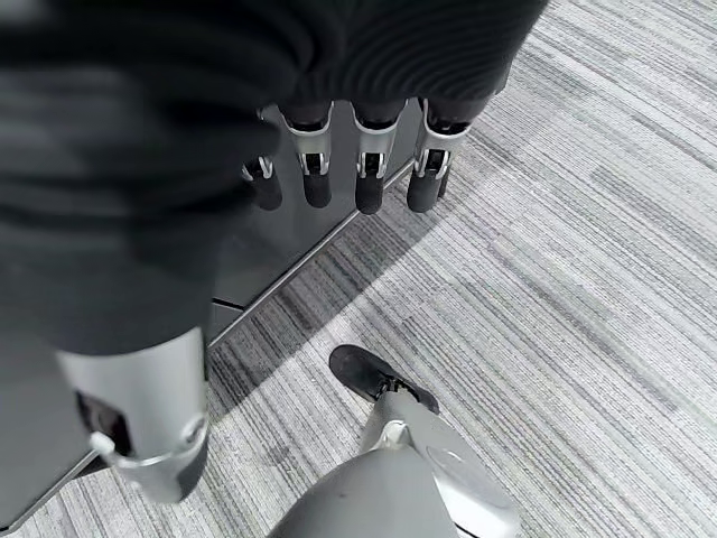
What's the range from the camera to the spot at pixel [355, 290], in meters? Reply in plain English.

In camera coordinates, the spot at pixel [355, 290] has a depth of 0.611 meters.

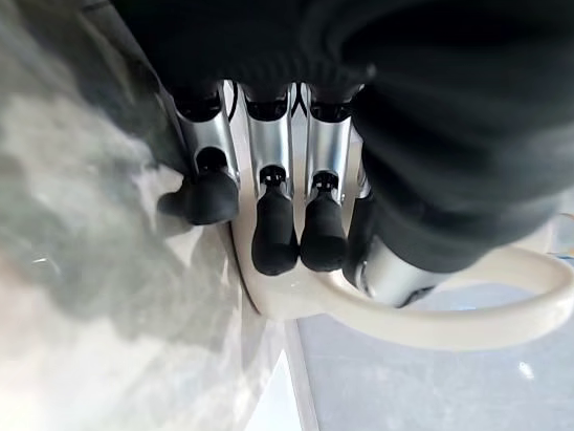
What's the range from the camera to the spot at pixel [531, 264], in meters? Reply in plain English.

In camera coordinates, the spot at pixel [531, 264] has a depth of 0.139 meters.

